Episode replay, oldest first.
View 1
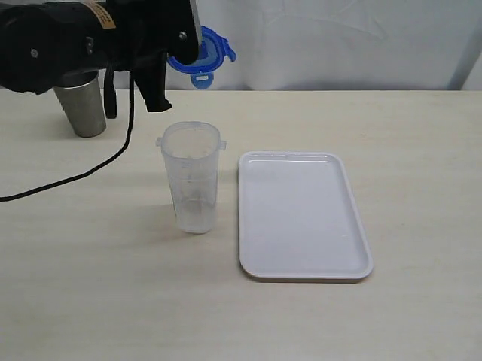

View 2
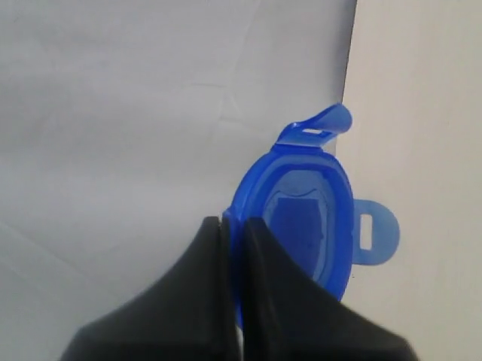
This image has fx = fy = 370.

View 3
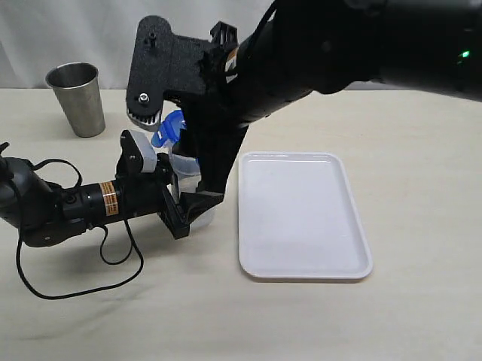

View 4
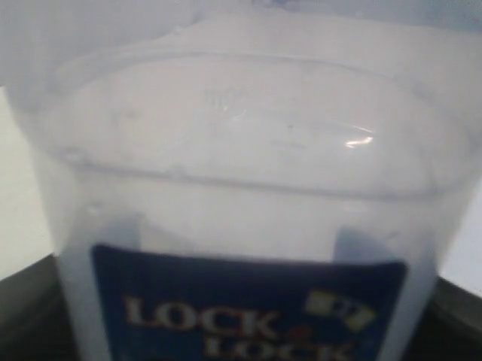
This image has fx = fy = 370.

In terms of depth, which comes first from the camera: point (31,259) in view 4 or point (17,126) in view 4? Point (31,259) in view 4
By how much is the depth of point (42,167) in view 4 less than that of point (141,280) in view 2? 132 millimeters
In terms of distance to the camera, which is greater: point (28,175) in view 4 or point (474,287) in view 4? Point (28,175) in view 4
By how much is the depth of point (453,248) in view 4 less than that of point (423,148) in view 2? 189 millimeters
